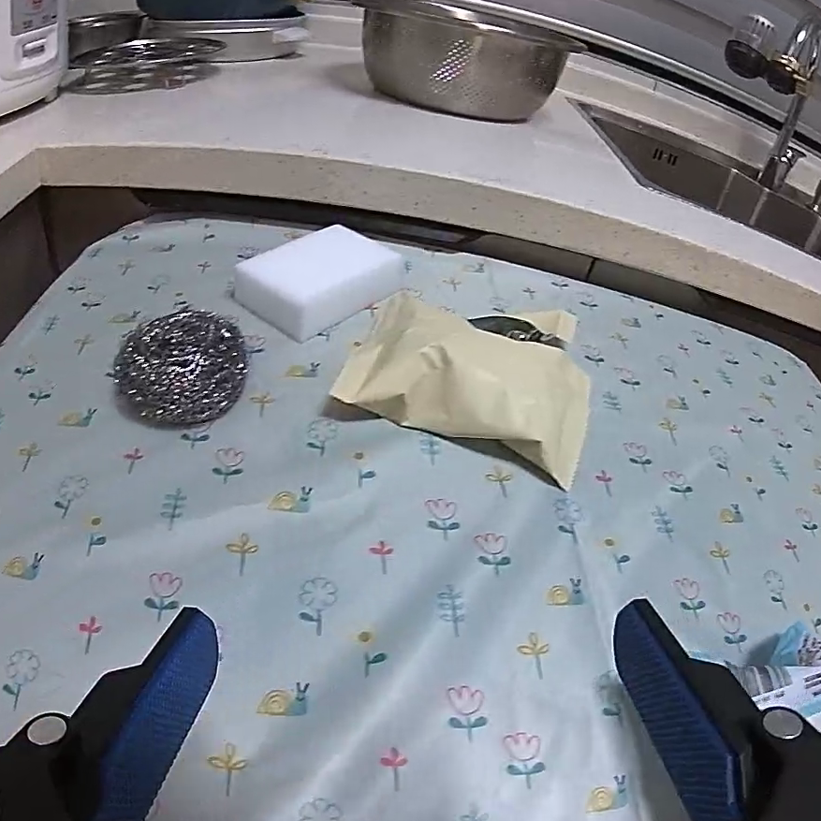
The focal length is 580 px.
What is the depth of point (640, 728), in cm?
21.4
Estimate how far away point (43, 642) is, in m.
0.20
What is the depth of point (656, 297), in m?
0.48
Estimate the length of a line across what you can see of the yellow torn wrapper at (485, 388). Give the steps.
Actual size ~ 13.8 cm
Opposite edges: (363, 341), (586, 427)
Apparent size = sqrt((586 - 363)**2 + (427 - 341)**2) = 239 px
